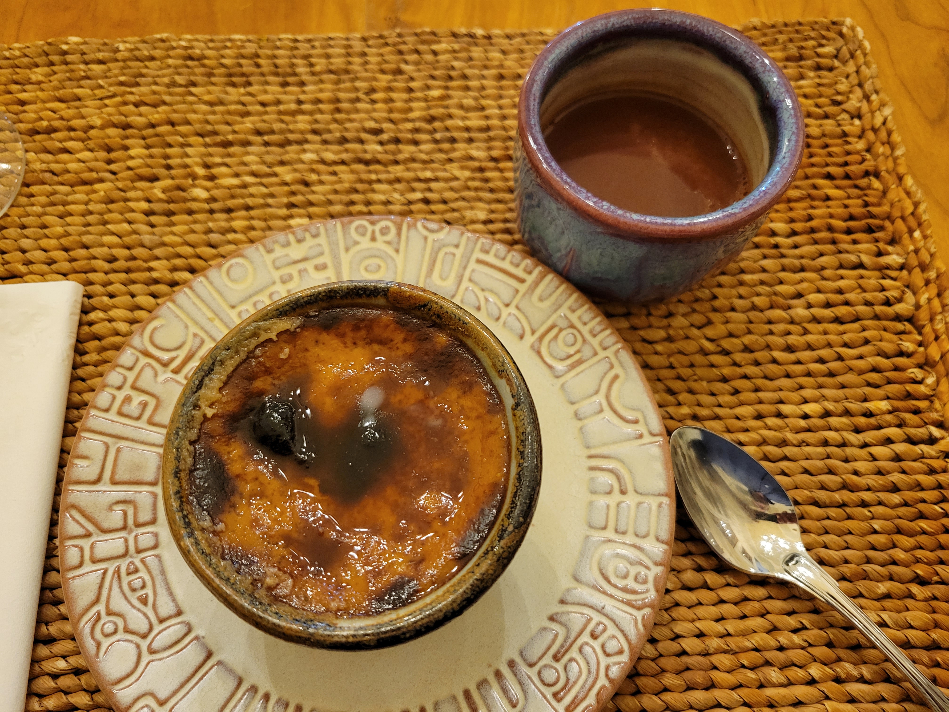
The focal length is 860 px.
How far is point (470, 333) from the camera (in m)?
0.240
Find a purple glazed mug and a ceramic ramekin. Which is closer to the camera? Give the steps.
Purple glazed mug: pixel (679, 78), depth ≈ 28.4 cm
Ceramic ramekin: pixel (423, 606), depth ≈ 21.1 cm
Depths: 21.1 < 28.4
Answer: ceramic ramekin
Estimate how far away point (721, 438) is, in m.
0.279
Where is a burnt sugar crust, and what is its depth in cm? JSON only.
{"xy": [347, 460], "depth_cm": 24.0}
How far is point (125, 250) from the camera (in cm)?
30.5
